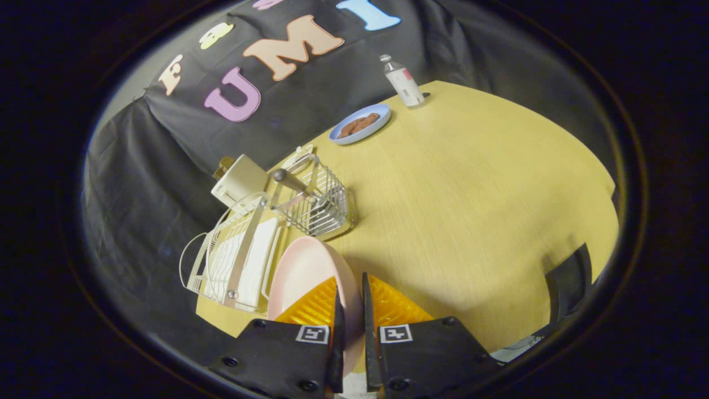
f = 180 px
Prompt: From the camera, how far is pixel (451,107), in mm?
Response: 334

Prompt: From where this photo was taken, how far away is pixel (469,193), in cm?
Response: 19

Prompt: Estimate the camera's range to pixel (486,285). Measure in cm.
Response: 12

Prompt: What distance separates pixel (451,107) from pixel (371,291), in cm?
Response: 44

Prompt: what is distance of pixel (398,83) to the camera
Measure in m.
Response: 0.36

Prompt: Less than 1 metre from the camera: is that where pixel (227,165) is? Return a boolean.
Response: True

